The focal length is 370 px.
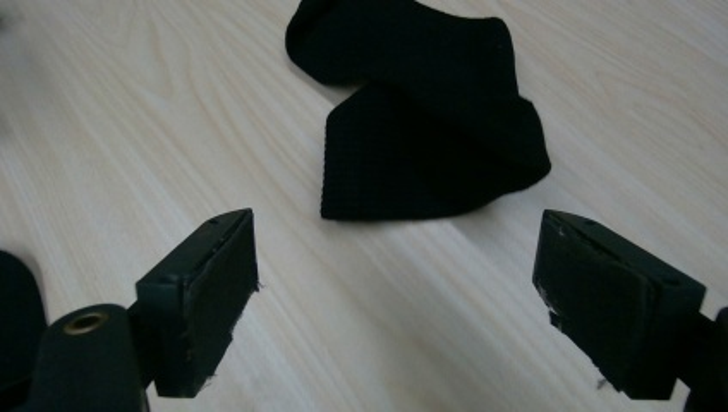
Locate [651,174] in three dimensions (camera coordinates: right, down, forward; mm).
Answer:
(141, -15, 181)

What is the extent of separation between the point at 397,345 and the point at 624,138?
0.504 ft

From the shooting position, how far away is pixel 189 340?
65mm

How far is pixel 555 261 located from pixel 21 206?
269 millimetres

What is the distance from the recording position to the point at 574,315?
8.1 centimetres

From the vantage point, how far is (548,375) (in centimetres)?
15.7

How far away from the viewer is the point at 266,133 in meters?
0.209

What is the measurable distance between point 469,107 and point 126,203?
192 millimetres

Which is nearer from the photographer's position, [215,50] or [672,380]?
[672,380]

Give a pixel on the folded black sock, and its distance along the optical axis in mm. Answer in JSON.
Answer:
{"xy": [430, 121], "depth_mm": 193}

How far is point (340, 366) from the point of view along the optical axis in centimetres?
16.6

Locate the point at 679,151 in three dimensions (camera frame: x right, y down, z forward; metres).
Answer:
(0.156, -0.027, 0.183)

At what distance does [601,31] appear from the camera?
210mm

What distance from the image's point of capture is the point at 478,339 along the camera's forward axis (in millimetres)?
164

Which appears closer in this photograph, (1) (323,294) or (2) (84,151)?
(1) (323,294)

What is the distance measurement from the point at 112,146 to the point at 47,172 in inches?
1.60

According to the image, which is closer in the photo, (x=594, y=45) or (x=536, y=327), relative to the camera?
(x=536, y=327)

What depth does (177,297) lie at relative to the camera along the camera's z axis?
62 mm
